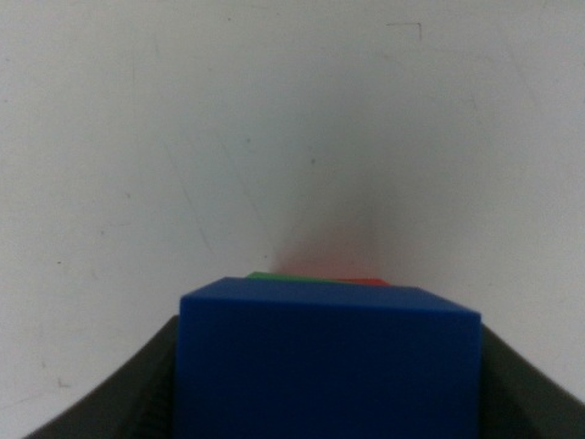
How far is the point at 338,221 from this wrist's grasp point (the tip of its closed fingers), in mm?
135

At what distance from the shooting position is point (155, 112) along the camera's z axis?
246 mm

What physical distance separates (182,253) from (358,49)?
0.403ft

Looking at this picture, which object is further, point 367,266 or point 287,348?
point 367,266

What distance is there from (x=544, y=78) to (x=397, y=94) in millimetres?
66

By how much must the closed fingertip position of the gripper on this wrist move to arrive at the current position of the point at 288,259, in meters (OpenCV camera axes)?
(-0.007, -0.014, 0.128)

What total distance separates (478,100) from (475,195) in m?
0.044

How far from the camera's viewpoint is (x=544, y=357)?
0.807 feet

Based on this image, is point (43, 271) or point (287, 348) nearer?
point (287, 348)

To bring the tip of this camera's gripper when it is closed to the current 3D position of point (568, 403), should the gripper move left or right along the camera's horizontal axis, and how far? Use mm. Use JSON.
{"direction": "right", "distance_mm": 36}

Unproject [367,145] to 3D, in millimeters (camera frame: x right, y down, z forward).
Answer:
(34, -34, 252)

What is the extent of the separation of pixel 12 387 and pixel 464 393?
0.700ft

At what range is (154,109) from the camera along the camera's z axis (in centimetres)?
24.6

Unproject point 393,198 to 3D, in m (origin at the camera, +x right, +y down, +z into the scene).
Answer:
(0.046, -0.010, 0.252)

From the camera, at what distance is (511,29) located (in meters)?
0.255

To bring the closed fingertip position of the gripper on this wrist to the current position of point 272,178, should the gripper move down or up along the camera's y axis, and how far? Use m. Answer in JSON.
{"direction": "up", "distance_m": 0.050}

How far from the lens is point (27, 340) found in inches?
9.58

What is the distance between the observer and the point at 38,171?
24.4 cm

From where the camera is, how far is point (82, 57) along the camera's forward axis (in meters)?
0.246

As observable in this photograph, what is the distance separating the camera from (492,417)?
0.307ft

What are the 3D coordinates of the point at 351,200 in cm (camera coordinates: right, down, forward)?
(2.7, -0.9, 25.1)

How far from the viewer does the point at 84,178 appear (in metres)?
0.245

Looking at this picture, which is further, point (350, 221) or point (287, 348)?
point (350, 221)

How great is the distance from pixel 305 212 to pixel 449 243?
0.218 feet
